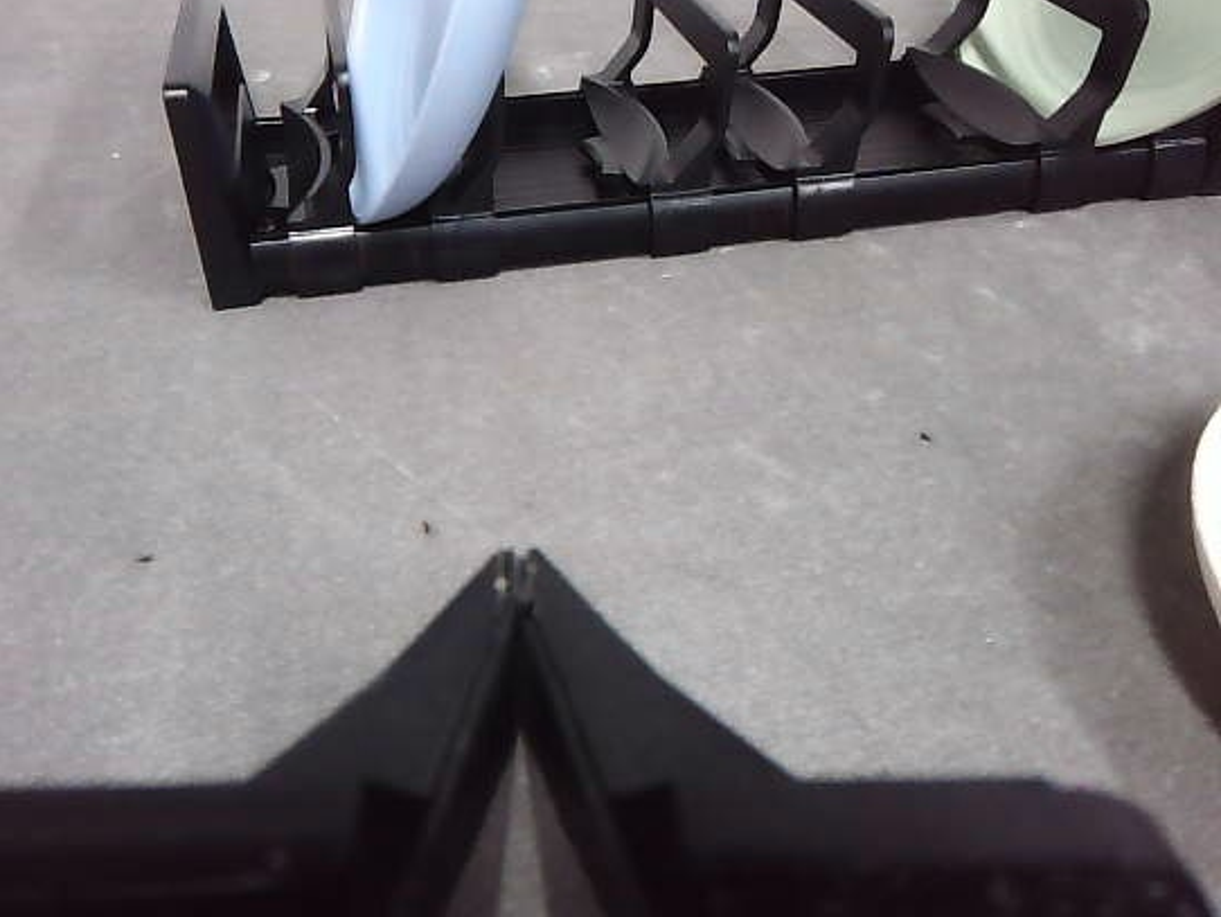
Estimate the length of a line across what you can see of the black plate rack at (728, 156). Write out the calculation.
Real size: about 34.0 cm
Edge pixels: (177, 147), (1143, 34)
Size in pixels = sqrt((1143 - 177)^2 + (147 - 34)^2) = 973 px
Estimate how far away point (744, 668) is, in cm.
23.9
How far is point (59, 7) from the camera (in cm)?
59.8
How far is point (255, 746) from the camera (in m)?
0.224
